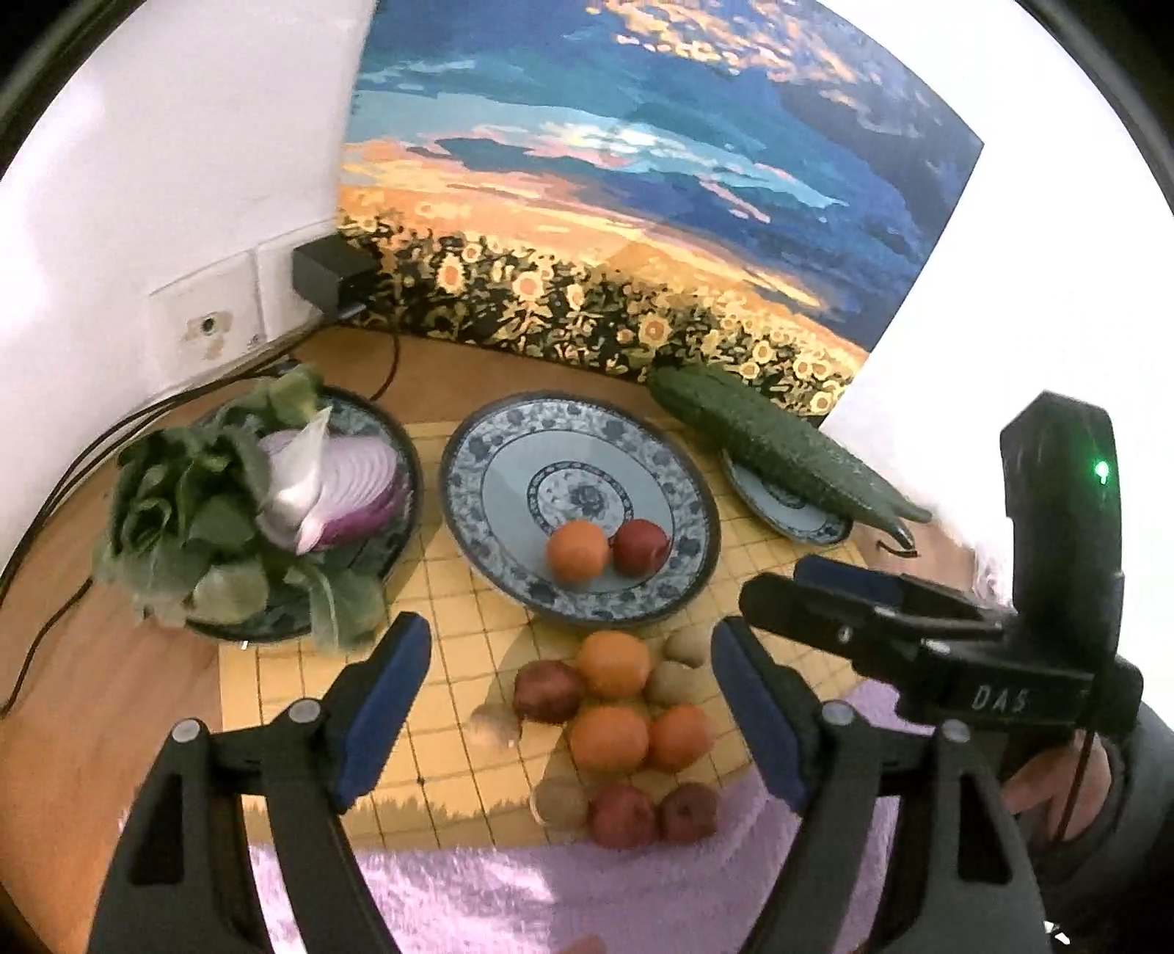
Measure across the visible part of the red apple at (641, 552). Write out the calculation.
True size ≈ 3.3 cm
Endpoints: (641, 519), (641, 577)
Size in pixels = 577 - 519 = 58 px
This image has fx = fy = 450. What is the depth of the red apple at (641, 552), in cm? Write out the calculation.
Depth = focal length * true size / size in pixels = 450 * 3.3 / 58 = 25.6 cm
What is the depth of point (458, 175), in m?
0.257
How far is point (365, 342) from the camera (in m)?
0.340
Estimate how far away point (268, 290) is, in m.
0.267
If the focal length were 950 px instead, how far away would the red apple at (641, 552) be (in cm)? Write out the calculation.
Depth = focal length * true size / size in pixels = 950 * 3.3 / 58 = 54.1 cm
